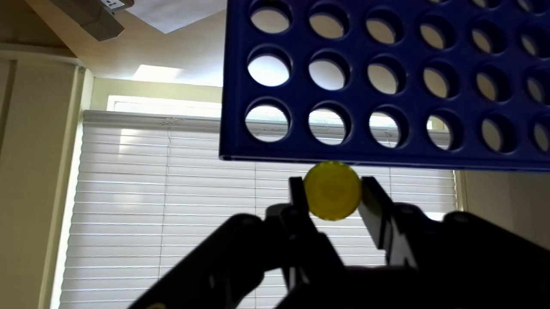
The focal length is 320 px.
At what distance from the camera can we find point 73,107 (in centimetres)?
66.3

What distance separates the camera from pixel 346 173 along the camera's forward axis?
6.24 inches

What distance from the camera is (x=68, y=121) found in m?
0.652

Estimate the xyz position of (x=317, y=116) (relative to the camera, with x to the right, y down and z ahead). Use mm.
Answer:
(97, -98, 763)

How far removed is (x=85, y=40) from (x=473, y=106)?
56.2 centimetres

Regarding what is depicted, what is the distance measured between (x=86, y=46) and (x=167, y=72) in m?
0.140

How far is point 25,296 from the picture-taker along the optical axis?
0.580 metres

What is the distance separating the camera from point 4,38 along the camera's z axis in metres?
0.654

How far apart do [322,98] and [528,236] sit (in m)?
0.826

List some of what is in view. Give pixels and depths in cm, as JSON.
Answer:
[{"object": "blue board", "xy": [414, 101], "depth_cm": 18.2}]

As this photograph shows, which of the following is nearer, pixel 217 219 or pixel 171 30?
pixel 171 30

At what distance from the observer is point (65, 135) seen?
645 millimetres

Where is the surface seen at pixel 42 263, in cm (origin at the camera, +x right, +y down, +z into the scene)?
(-44.0, 20.1, 59.3)

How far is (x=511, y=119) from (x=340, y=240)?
57.3cm

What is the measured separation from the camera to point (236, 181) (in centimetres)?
70.6

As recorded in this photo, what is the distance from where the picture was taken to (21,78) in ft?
2.142

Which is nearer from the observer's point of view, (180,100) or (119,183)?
(119,183)
